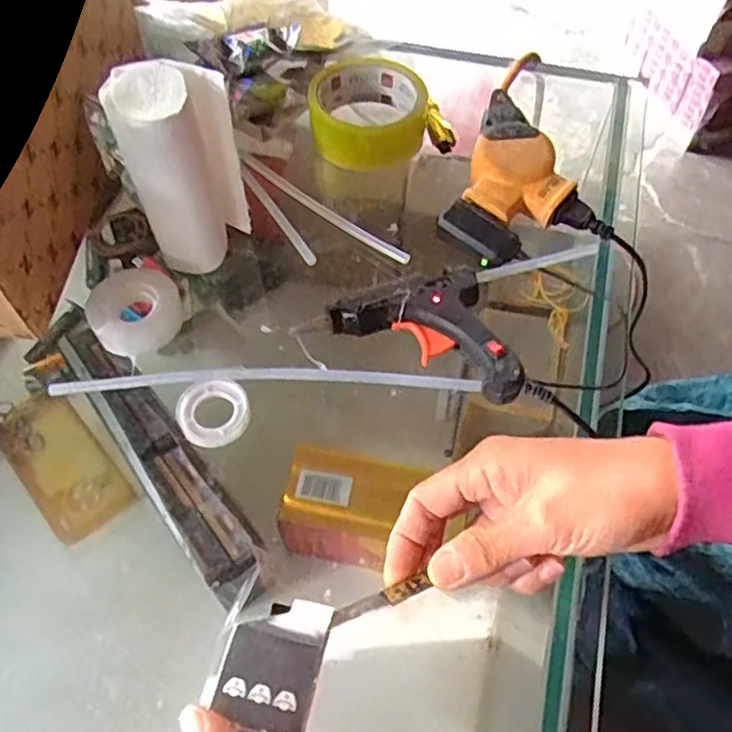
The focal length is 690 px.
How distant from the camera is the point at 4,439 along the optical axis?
643mm

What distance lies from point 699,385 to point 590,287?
2.922ft

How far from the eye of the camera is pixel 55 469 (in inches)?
24.79

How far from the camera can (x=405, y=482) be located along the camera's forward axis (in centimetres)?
54.3

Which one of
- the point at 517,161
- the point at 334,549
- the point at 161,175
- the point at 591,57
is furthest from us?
the point at 591,57

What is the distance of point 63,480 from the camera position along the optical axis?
624mm

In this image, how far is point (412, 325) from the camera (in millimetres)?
429

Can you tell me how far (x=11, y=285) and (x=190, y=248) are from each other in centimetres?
10.9

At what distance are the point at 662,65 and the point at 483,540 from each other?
1793 mm

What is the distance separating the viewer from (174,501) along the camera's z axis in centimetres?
54.0

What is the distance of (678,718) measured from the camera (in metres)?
1.018

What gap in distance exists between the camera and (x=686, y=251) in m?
1.595

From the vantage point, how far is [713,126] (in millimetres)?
1692

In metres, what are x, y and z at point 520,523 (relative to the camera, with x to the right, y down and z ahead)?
(0.066, 0.067, 0.294)

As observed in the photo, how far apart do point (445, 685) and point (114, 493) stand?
0.333 meters

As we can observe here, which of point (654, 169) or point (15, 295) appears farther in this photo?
point (654, 169)

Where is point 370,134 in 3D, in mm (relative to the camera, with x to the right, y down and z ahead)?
(4, -170, 506)

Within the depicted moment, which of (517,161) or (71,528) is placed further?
(71,528)

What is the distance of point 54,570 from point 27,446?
120 millimetres

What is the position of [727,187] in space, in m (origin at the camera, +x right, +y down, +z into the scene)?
(0.890, -0.440, 1.695)

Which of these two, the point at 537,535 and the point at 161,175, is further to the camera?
the point at 161,175

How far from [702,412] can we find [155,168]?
102.3cm

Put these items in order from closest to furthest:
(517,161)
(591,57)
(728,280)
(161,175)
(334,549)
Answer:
1. (161,175)
2. (517,161)
3. (334,549)
4. (728,280)
5. (591,57)
